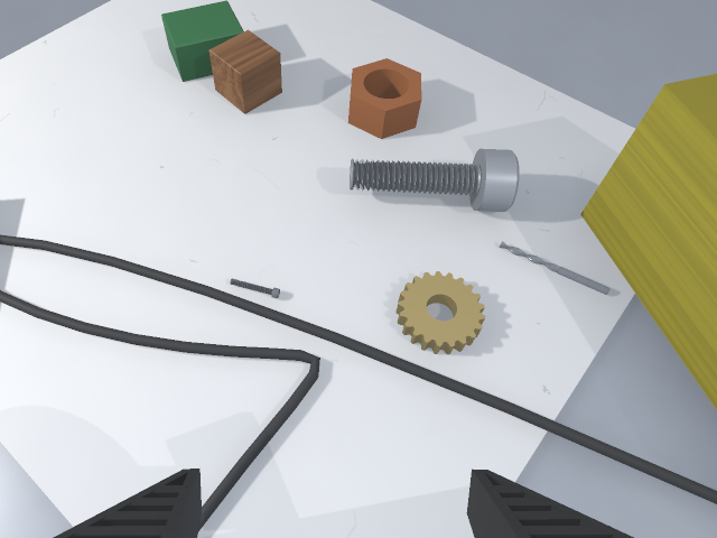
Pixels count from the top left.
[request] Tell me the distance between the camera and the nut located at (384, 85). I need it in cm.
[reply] 32.9 centimetres
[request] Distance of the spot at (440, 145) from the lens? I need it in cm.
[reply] 31.8 centimetres
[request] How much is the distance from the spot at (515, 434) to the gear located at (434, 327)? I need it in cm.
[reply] 5.3 centimetres
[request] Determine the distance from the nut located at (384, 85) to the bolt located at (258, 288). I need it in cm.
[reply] 15.0 centimetres
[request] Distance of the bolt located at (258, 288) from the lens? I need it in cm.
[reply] 25.5 centimetres
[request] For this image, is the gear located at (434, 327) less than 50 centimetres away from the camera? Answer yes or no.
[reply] yes
